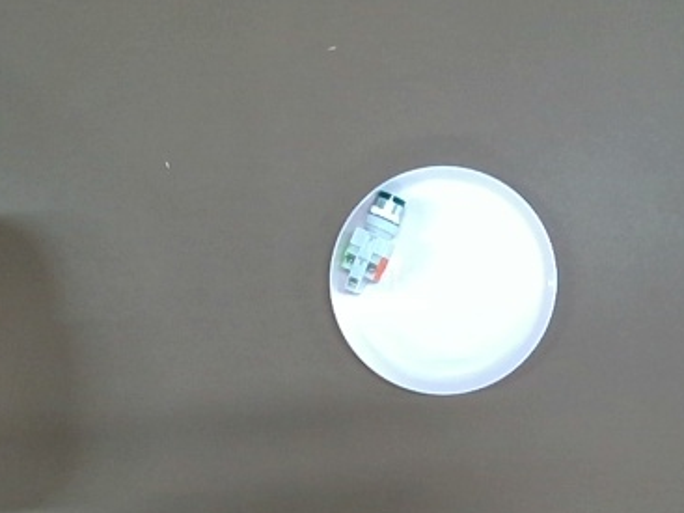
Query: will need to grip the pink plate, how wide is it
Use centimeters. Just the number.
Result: 18.4
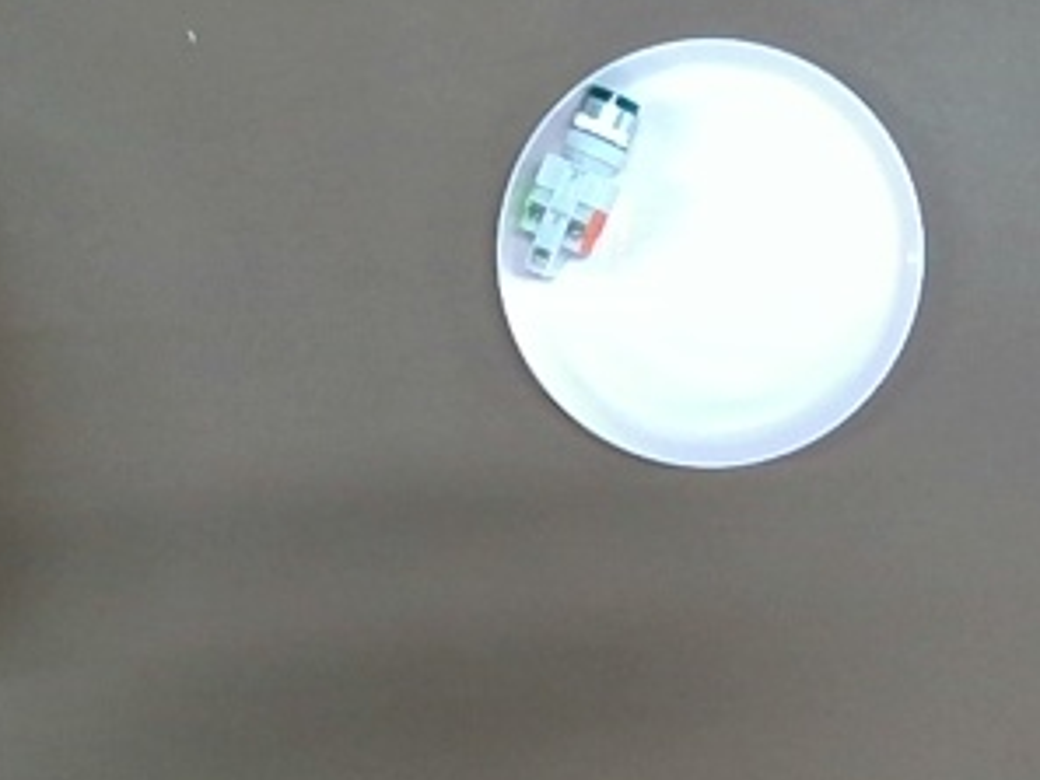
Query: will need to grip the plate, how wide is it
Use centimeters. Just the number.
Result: 18.4
